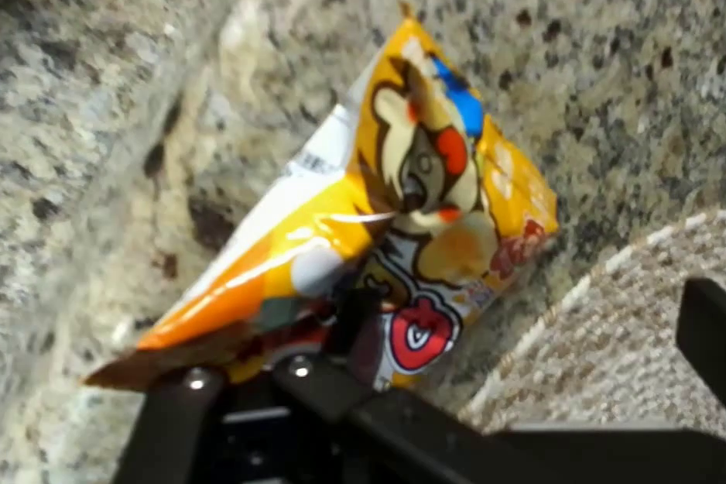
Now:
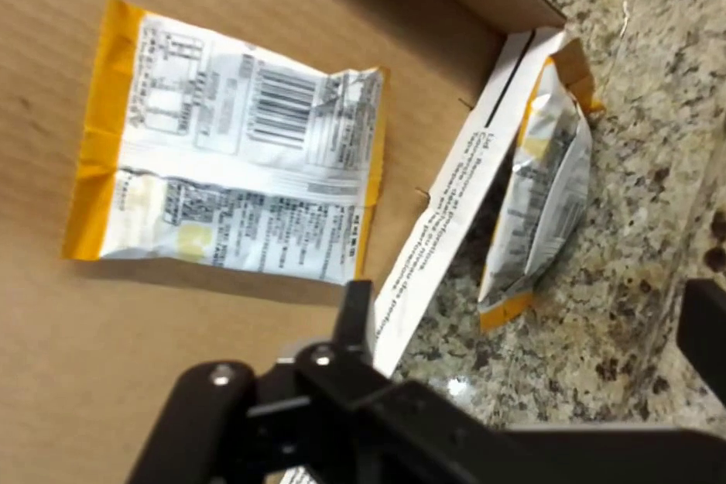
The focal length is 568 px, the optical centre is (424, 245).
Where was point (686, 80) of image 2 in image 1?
out of view
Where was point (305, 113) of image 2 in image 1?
out of view
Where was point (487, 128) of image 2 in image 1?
out of view
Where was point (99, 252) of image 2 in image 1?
out of view
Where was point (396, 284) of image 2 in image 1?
out of view
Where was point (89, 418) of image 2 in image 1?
out of view
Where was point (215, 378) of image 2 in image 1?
on the gripper
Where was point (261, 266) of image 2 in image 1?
out of view
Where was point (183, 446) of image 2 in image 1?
on the gripper
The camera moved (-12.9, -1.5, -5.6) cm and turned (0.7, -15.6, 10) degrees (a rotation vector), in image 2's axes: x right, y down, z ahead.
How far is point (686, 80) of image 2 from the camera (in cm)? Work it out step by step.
In image 1: out of view, so can't triangulate
Estimated depth ~ 24.1 cm
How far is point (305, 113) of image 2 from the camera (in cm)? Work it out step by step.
In image 1: out of view, so can't triangulate
Estimated depth ~ 20.7 cm
